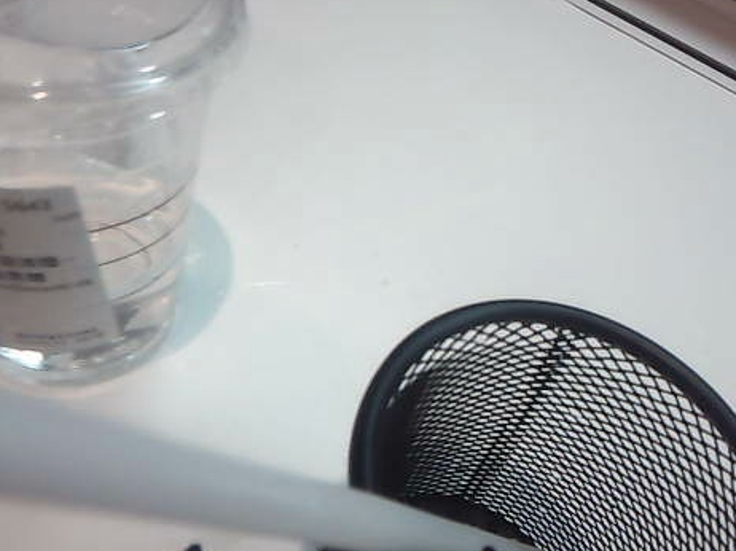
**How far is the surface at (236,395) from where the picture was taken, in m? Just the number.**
0.249

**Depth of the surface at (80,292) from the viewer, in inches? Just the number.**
8.0

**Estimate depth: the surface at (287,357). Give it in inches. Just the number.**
10.4

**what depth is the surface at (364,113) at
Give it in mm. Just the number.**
375

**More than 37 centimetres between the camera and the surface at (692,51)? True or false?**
True.

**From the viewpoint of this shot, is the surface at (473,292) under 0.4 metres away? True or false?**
True.

